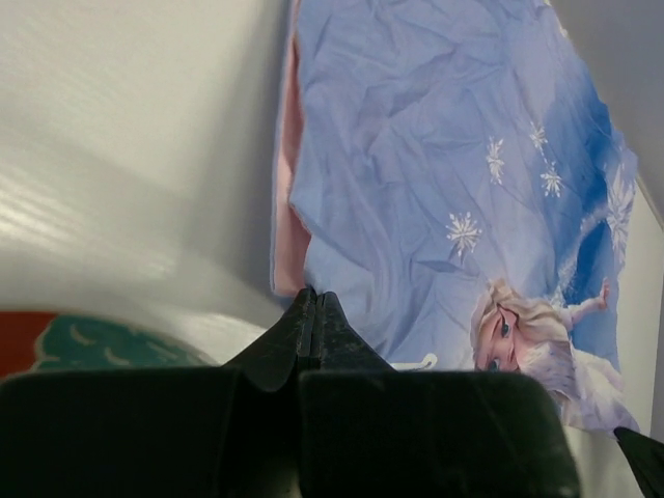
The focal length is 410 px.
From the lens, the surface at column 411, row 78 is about 9.8 inches away.
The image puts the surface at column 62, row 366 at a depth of 5.5 inches.
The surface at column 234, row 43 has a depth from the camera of 7.7 inches.
